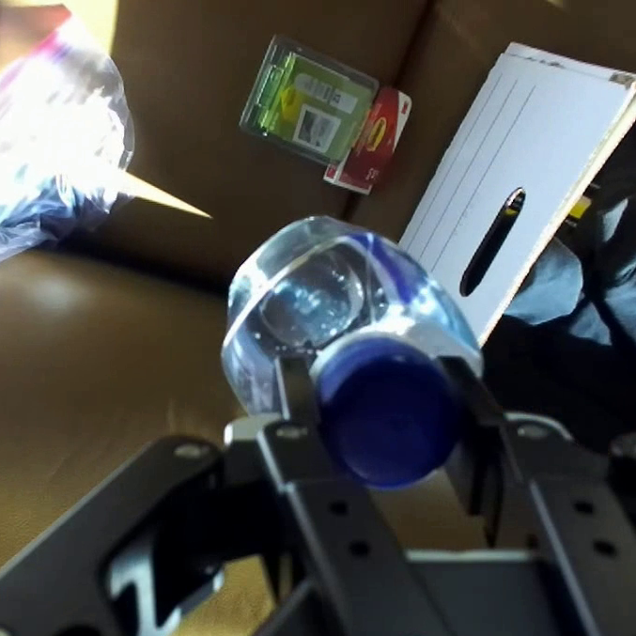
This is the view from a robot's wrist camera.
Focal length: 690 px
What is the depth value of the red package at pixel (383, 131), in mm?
Depth: 747 millimeters.
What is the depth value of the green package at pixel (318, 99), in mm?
Depth: 712 millimeters.
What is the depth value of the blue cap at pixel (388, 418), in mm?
Depth: 150 millimeters.
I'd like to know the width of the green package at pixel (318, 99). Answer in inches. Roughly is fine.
Around 5 inches, I'd say.
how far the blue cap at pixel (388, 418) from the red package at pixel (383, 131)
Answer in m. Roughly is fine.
About 0.65 meters apart.
